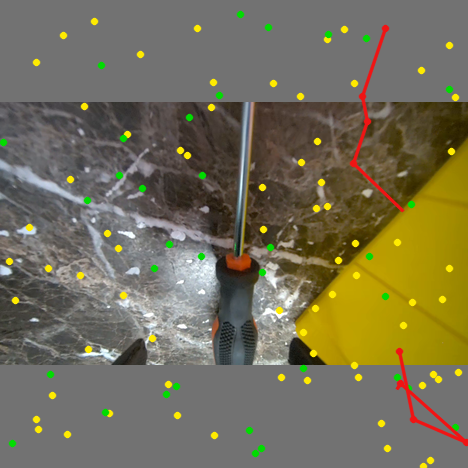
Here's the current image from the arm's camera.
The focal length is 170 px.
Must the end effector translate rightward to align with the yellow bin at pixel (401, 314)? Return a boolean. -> true
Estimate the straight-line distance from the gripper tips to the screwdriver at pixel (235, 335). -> approx. 0.014 m
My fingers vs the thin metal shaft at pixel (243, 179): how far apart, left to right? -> 0.013 m right
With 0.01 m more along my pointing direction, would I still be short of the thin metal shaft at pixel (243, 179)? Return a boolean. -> true
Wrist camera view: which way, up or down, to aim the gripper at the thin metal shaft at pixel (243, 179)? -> up
